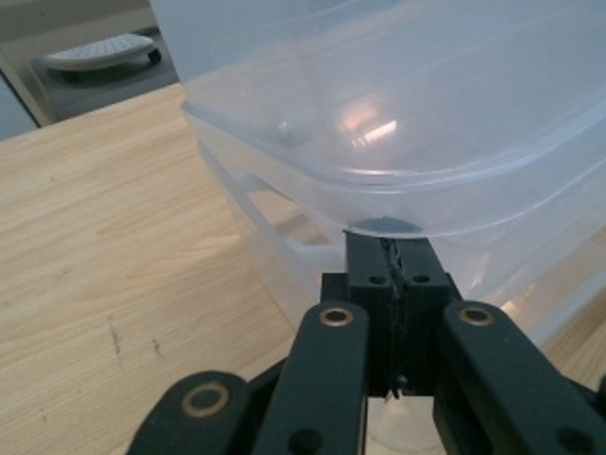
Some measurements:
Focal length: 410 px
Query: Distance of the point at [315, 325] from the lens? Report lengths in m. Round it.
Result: Approx. 0.07m
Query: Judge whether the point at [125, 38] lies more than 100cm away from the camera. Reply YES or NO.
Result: YES
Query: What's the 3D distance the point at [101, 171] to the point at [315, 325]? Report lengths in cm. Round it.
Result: Approx. 35cm
